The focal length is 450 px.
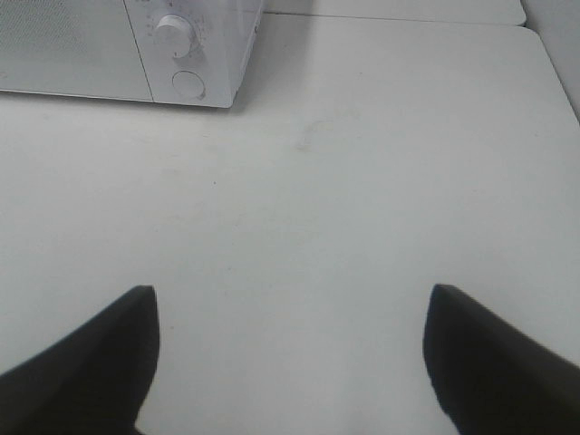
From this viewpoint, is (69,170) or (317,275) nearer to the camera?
(317,275)

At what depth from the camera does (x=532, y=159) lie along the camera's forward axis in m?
0.474

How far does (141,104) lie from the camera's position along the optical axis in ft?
1.785

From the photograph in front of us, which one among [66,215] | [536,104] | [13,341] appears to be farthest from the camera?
[536,104]

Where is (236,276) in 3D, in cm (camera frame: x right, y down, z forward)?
(-4.6, 6.6, 38.4)

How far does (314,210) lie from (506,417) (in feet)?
1.148

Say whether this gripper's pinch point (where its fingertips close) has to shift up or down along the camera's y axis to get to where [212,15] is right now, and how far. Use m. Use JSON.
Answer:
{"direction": "up", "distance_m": 0.207}

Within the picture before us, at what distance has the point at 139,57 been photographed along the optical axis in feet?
1.578

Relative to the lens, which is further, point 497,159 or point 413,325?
point 497,159

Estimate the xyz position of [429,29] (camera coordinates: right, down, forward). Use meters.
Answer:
(0.196, -0.241, 0.645)

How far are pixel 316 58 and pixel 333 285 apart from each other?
0.346 meters

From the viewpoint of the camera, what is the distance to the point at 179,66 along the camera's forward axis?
0.483 meters

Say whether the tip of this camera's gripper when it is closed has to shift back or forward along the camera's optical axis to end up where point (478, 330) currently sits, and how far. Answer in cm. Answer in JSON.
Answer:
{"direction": "back", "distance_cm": 2.6}

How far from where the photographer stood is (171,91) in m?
0.510

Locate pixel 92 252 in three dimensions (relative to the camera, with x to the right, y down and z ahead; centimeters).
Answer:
(-17.5, 4.7, 40.5)

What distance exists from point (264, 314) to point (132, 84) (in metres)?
0.308

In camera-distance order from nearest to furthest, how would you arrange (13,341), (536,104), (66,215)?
(13,341) → (66,215) → (536,104)

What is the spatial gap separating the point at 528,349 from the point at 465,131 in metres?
0.453

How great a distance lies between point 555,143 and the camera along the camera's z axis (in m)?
0.490

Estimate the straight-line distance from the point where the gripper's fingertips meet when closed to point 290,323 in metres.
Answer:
0.243

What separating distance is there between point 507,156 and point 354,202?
0.177 meters

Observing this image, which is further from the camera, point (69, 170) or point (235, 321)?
point (69, 170)

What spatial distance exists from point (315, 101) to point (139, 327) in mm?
469

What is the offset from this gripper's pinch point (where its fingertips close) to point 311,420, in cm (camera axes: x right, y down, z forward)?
(1.4, 11.8, 18.7)

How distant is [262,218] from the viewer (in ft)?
1.396

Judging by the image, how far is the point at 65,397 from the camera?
7.3 cm

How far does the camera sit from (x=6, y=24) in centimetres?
46.4
